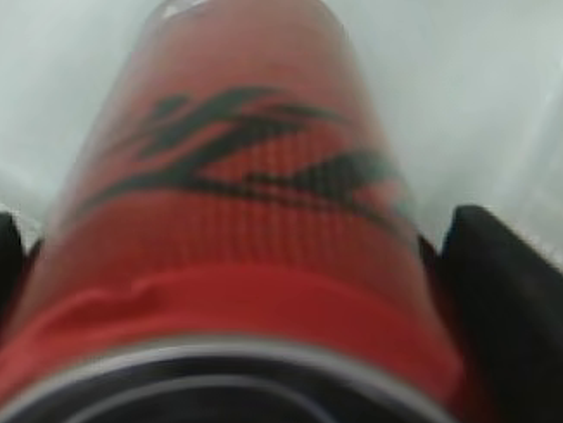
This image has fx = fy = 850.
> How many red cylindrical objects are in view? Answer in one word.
One
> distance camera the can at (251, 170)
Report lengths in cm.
8.9 centimetres
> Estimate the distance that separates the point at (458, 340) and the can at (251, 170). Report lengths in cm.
2.8 centimetres
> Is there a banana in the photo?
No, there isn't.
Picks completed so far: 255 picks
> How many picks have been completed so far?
255 picks
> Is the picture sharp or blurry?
Blurry and low-resolution
